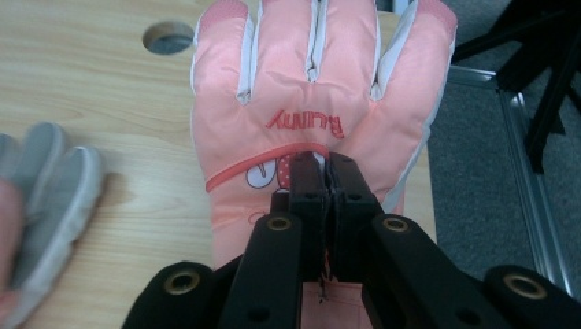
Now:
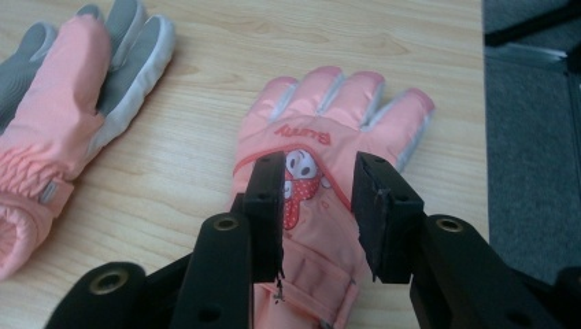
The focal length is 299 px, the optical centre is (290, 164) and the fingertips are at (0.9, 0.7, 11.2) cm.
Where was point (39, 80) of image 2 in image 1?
out of view
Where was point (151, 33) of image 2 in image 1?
[74, 170]
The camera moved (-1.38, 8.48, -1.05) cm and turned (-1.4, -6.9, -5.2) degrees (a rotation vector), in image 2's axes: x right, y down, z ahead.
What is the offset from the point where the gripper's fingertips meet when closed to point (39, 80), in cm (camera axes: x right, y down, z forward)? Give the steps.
In image 1: out of view, so can't triangulate
Depth by eye ≈ 17.6 cm
Right of the camera = (x - centre x) · depth / focal length = (39 - 290) · 17.6 / 299 = -14.8 cm
Down from the camera = (y - centre y) · depth / focal length = (80 - 164) · 17.6 / 299 = -4.9 cm
From the fingertips = (right, down, depth) - fingertips = (-14.8, -4.9, 17.6) - (0.9, 0.7, 11.2) = (-15.7, -5.6, 6.4) cm
Between the fingers? no
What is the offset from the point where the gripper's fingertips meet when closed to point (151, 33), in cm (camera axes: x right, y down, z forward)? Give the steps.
In image 1: (74, 170)
Lens distortion: small
Corrected for the turn = (74, 170) rotated by (1.4, 6.9, 5.2) degrees = (125, 146)
Disparity in y = 146 - 33 = 113 px
Pixels from centre = 146 - 164 = -18 px
Depth = (focal length · move down - pixels from centre · move ahead) / disparity = (299 · 8.48 - (-18) · (-1.05)) / 113 = (2535.52 - 18.9) / 113 = 2516.62 / 113 = 22.3 cm
Right of the camera = (x - centre x) · depth / focal length = (151 - 290) · 22.3 / 299 = -10.4 cm
Down from the camera = (y - centre y) · depth / focal length = (33 - 164) · 22.3 / 299 = -9.8 cm
From the fingertips = (right, down, depth) - fingertips = (-10.4, -9.8, 22.3) - (0.9, 0.7, 11.2) = (-11.3, -10.5, 11.1) cm
Between the fingers? no
